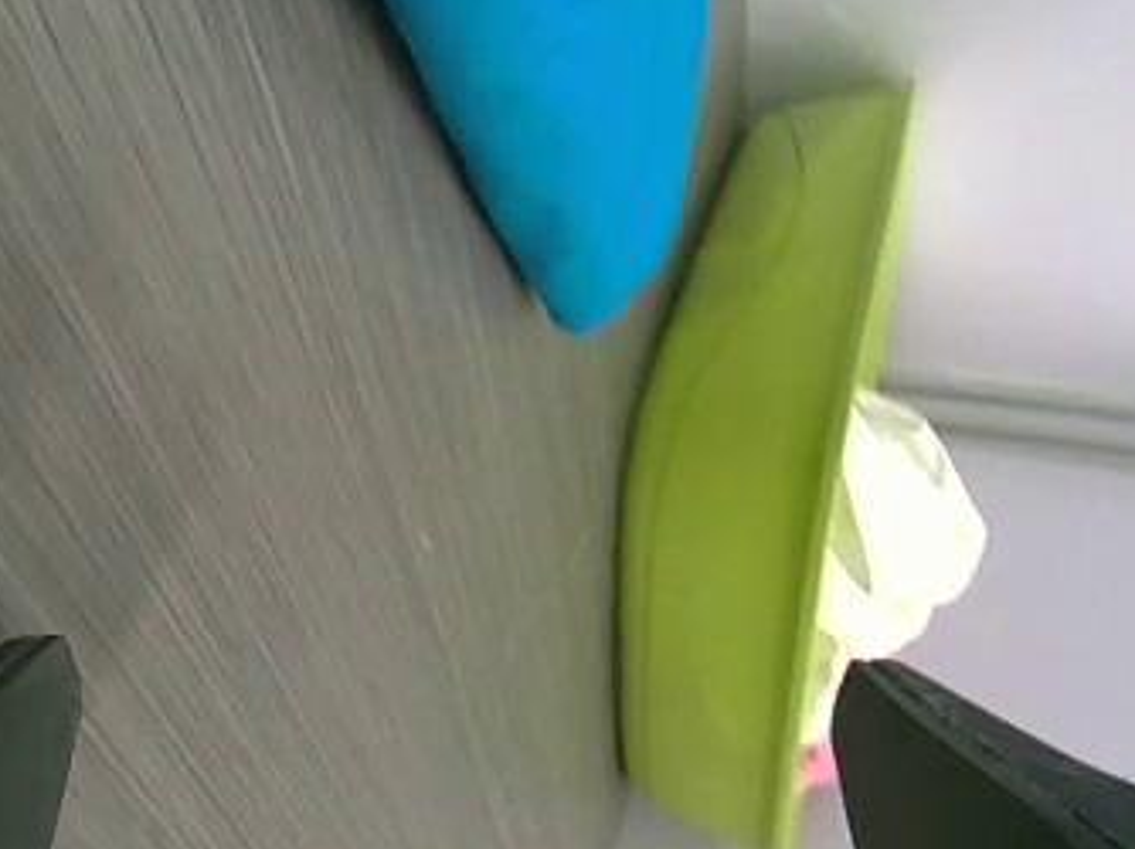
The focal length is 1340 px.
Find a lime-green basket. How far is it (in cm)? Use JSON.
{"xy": [762, 358], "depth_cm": 48.6}
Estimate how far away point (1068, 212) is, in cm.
70.5
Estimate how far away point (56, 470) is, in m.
0.16
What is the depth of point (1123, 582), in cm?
75.4
